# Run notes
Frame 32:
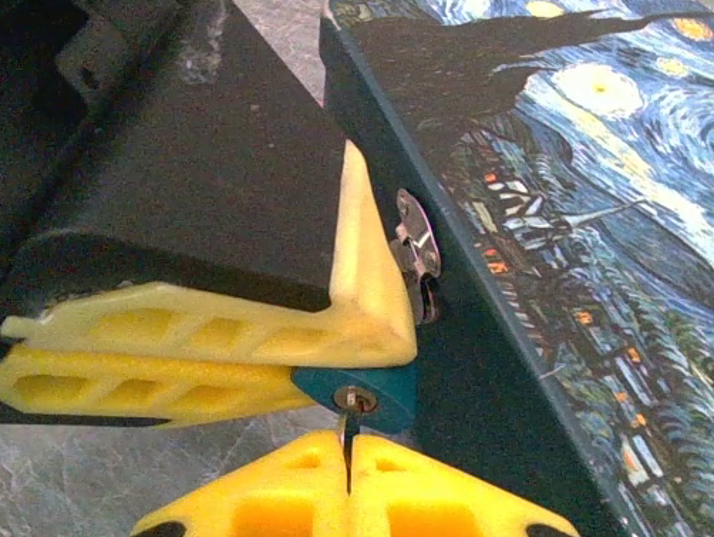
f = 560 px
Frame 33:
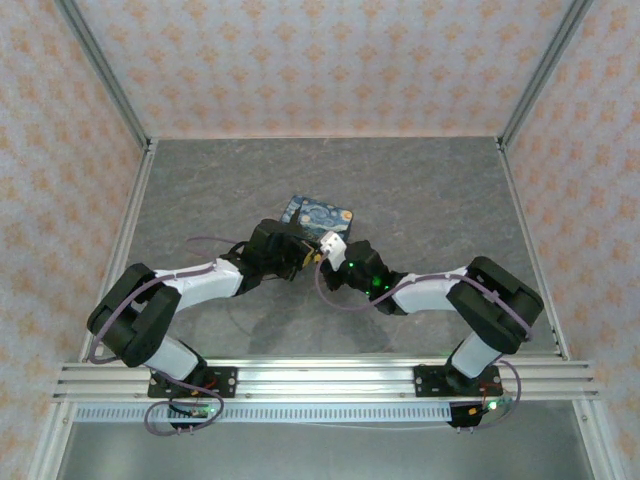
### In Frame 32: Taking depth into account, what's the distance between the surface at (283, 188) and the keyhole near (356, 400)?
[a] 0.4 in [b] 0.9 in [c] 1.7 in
c

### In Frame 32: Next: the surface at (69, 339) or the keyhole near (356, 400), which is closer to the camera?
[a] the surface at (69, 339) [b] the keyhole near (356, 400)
a

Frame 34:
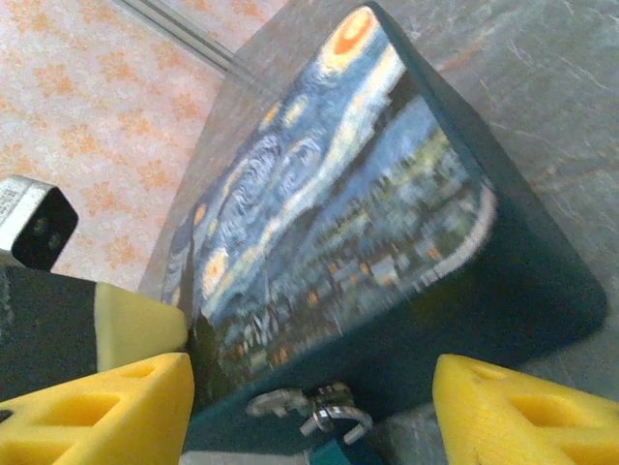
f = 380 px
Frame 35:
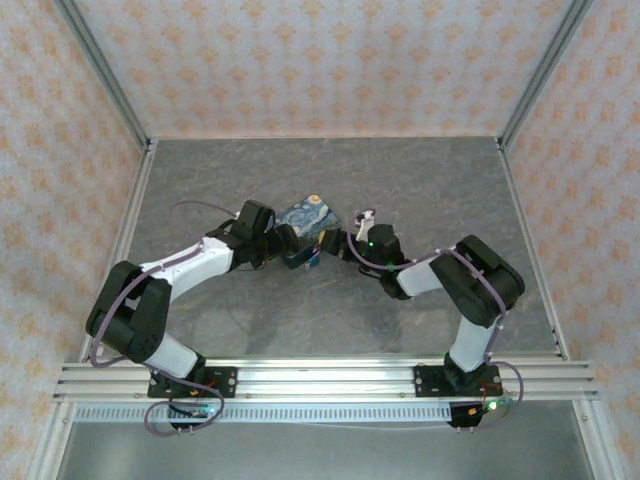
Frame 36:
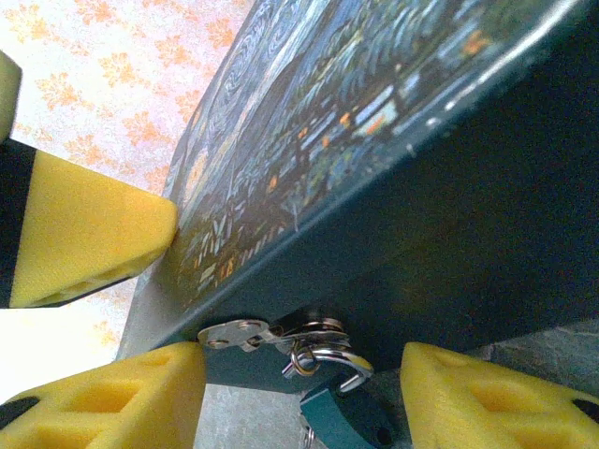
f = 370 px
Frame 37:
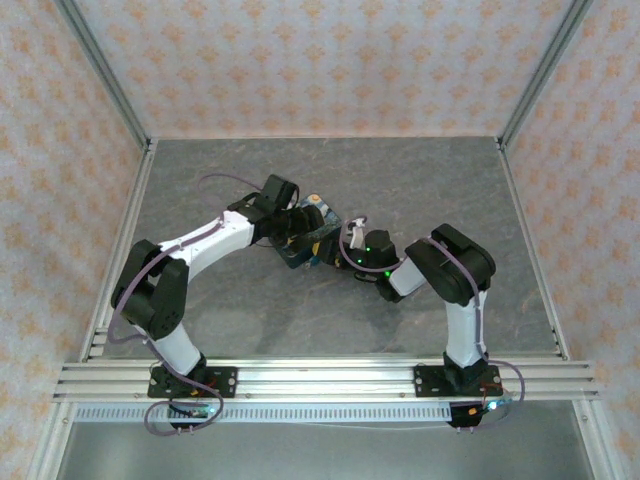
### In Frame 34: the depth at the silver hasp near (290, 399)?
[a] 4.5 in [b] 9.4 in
a

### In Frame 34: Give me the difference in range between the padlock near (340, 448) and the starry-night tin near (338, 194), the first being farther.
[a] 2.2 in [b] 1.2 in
b

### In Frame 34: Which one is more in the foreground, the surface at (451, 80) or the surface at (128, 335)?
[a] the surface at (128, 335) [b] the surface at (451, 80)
a

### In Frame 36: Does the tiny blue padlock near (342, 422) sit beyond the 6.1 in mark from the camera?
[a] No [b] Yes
a

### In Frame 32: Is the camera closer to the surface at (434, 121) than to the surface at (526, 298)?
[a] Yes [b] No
b

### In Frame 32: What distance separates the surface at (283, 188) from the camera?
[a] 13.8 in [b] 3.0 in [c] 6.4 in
b

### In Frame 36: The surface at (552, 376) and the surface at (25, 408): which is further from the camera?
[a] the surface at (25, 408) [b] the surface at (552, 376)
b

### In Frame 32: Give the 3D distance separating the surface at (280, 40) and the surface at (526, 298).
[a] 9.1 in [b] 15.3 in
a

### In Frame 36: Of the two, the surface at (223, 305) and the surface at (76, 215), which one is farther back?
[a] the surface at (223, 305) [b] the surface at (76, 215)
b

